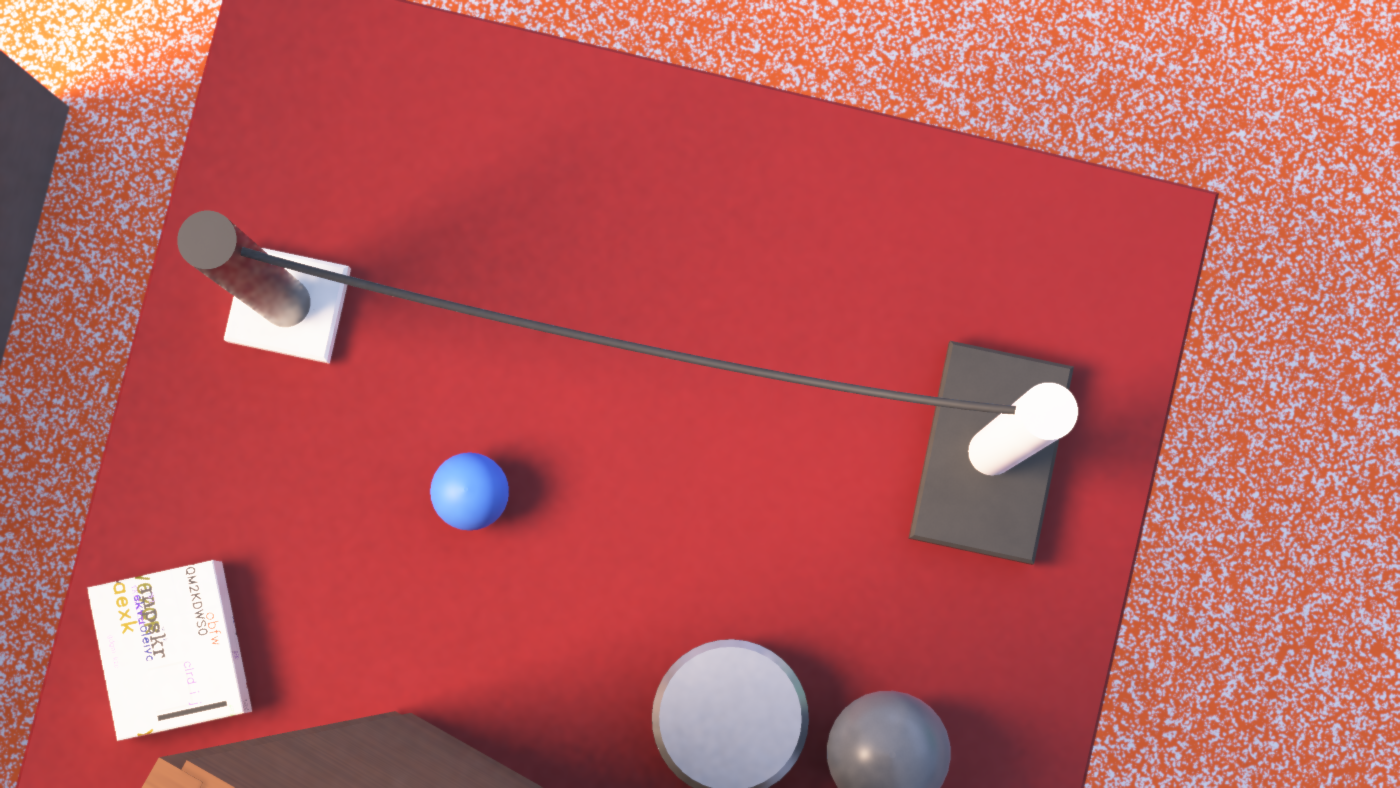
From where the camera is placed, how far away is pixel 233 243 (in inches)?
50.57

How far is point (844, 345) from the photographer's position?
1.529m

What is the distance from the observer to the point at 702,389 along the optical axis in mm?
1527

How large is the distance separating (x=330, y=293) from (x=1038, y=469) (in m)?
0.404

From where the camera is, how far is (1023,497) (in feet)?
4.939

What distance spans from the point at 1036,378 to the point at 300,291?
40.7cm

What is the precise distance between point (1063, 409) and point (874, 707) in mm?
272

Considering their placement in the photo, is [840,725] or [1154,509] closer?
[840,725]

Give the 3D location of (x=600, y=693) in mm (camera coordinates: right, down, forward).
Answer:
(-55, 166, 1512)

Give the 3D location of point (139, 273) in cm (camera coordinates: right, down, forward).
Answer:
(-48.7, -10.5, 237.3)

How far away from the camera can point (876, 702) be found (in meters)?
1.460

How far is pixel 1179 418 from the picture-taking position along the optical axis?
2.356 m

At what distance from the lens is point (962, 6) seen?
2.390m

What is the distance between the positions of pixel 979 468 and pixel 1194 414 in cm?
90.3

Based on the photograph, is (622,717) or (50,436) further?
(50,436)

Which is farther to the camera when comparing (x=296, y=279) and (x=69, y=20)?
(x=69, y=20)

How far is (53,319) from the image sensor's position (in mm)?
2370
